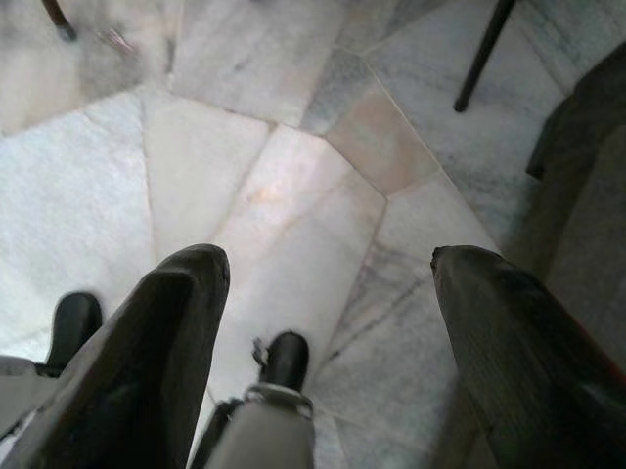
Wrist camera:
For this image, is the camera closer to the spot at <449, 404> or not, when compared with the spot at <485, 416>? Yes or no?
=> No
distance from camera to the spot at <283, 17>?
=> Roughly 0.701 m from the viewpoint.
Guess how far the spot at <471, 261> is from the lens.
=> About 0.086 m.
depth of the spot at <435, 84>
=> 0.703 m.
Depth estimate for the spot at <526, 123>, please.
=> Estimated at 0.707 m.
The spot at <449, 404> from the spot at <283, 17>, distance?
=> Straight line: 0.726 m.
